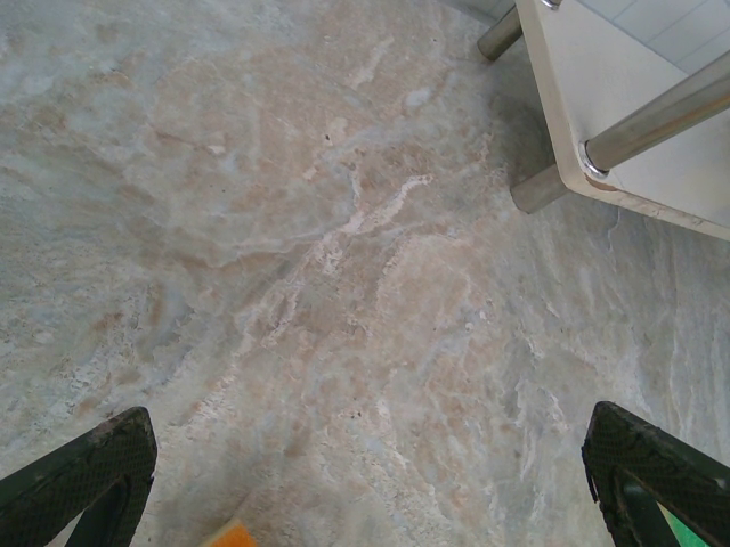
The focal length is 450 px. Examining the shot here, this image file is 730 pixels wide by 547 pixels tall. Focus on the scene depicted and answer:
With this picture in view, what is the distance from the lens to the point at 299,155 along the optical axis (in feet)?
0.870

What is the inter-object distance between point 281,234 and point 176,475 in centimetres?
12.5

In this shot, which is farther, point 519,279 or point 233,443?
point 519,279

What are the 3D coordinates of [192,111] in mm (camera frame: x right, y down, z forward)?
(-92, -89, 239)

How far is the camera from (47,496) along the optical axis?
0.065 m

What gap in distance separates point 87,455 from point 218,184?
0.180 meters

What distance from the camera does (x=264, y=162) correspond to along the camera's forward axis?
25.1 cm

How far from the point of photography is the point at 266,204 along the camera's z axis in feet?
0.797

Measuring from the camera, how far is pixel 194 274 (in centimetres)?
21.1

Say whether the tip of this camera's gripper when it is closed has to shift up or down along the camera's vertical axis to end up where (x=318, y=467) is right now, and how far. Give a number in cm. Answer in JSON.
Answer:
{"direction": "down", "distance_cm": 5.8}

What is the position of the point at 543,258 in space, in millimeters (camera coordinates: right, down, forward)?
(142, -14, 353)

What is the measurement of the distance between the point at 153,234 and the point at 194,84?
9.4 cm

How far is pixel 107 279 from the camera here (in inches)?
7.55

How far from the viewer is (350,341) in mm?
242

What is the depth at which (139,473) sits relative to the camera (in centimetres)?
8.9

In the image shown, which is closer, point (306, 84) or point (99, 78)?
point (99, 78)

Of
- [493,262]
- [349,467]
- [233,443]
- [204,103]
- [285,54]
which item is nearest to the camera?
[233,443]

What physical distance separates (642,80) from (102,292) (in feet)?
1.548

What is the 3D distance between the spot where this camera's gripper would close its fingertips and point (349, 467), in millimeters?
137

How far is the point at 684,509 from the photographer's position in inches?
2.64

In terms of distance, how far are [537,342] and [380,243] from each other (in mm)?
139

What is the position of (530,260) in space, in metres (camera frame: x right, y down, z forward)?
(0.129, -0.012, 0.343)

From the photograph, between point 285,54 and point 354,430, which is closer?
point 354,430

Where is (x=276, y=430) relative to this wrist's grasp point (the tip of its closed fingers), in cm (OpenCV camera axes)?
(-4.2, 3.9, 11.1)

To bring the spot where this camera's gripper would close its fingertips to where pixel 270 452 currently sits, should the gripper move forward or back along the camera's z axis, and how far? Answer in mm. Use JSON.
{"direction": "forward", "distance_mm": 107}

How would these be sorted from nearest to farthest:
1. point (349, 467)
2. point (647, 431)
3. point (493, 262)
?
point (647, 431) → point (349, 467) → point (493, 262)

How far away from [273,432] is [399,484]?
0.241ft
